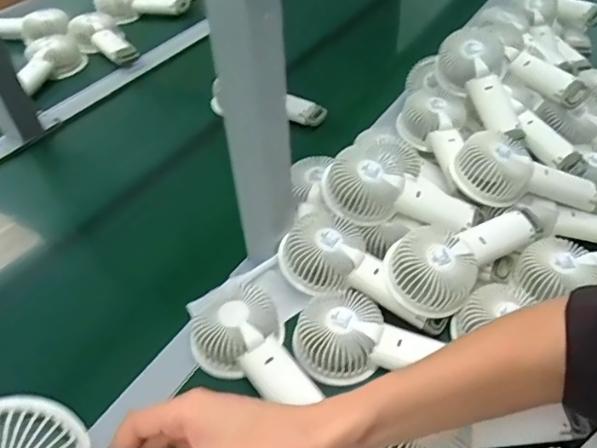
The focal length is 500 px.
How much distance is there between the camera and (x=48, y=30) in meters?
0.924

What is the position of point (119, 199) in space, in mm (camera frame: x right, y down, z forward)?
(-304, -41, 876)

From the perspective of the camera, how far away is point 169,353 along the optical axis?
59.2 centimetres

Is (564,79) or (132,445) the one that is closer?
(132,445)

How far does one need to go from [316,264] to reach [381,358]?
0.366 ft

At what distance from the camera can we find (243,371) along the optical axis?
46.6 cm

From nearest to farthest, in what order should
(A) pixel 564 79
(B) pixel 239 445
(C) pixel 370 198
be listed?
1. (B) pixel 239 445
2. (C) pixel 370 198
3. (A) pixel 564 79

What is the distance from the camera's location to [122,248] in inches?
35.01

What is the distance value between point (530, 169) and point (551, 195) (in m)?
0.042

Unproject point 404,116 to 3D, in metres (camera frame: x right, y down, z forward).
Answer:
(0.135, -0.137, 0.633)

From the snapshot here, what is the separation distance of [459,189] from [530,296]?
0.138 meters

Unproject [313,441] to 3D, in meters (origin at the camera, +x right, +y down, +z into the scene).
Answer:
(0.009, 0.128, 0.296)

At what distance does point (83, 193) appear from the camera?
84.1 centimetres

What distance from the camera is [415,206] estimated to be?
534mm

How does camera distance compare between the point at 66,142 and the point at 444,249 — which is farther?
the point at 66,142

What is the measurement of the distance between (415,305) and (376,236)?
9.5 centimetres

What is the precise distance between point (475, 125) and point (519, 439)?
1.285ft

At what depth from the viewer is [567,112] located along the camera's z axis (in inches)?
24.73

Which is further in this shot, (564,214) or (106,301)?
(106,301)

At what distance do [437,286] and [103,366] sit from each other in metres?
0.667

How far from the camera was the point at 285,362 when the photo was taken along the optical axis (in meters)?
0.460

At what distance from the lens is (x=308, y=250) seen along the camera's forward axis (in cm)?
50.1

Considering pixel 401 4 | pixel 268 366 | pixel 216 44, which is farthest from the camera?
pixel 401 4
